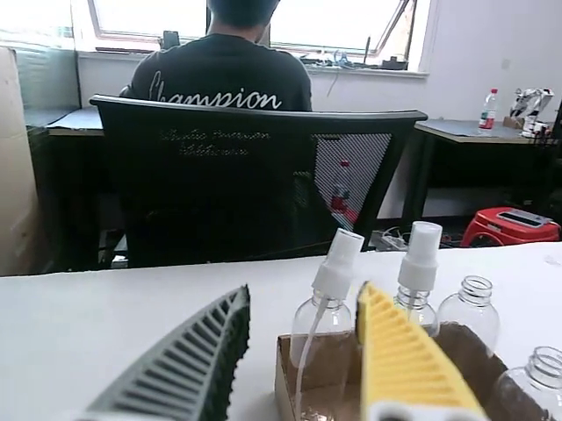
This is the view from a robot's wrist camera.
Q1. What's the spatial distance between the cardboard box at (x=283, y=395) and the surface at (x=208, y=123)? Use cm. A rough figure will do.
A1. About 40 centimeters

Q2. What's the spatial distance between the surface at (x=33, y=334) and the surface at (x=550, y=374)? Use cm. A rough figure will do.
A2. About 42 centimeters

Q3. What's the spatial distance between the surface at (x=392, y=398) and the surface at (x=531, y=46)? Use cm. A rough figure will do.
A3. About 339 centimeters

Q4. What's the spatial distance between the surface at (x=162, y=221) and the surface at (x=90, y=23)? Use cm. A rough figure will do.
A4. About 232 centimeters

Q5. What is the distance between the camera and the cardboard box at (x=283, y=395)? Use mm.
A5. About 286 millimeters

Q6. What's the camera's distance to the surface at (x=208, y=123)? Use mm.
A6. About 571 millimeters

